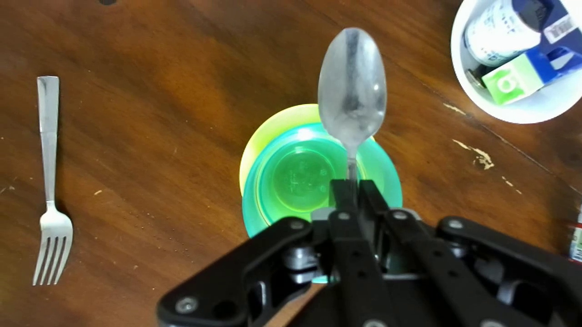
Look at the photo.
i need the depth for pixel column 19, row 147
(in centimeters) Close to 30.4 centimeters.
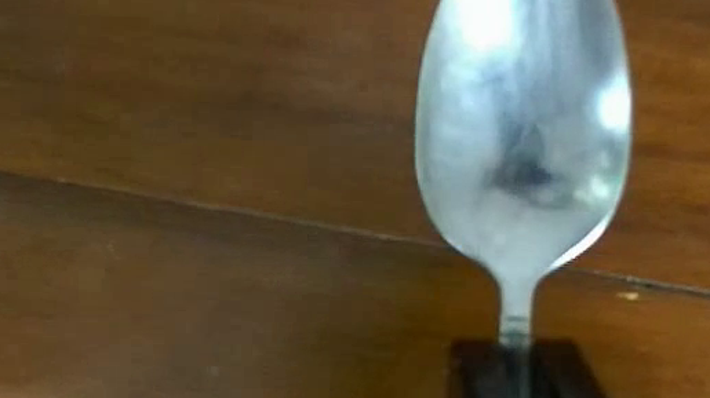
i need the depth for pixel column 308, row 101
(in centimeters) Close to 23.5 centimeters.
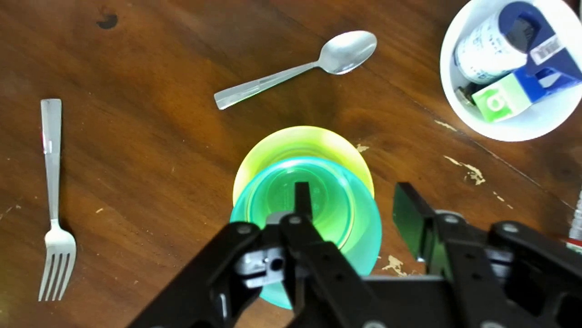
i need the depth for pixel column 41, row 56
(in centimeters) Close to 31.4 centimeters.
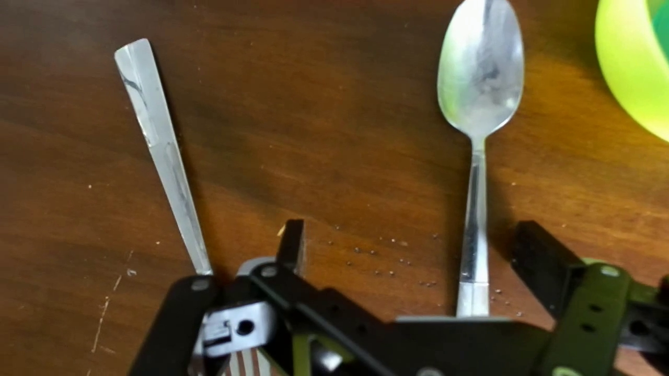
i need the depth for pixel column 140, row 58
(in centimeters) Close to 17.9 centimeters.
